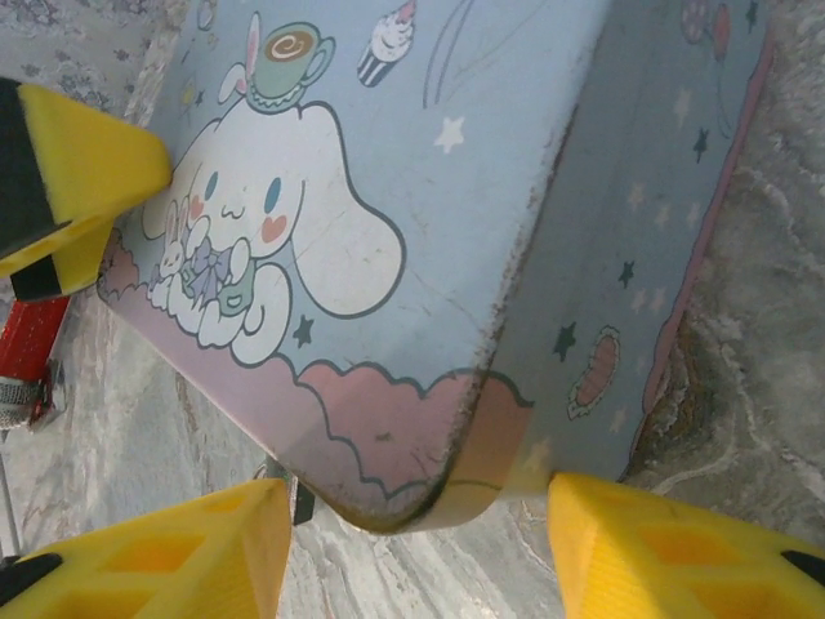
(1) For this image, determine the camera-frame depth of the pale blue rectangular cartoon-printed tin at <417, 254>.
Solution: 7.6 cm.
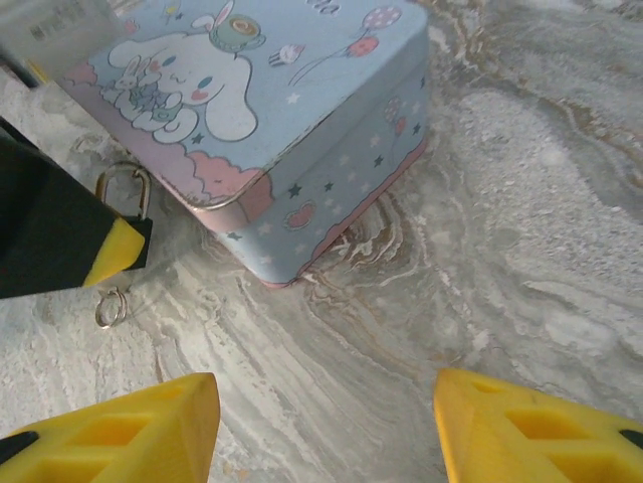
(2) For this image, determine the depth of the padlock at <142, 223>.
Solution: 21.1 cm.
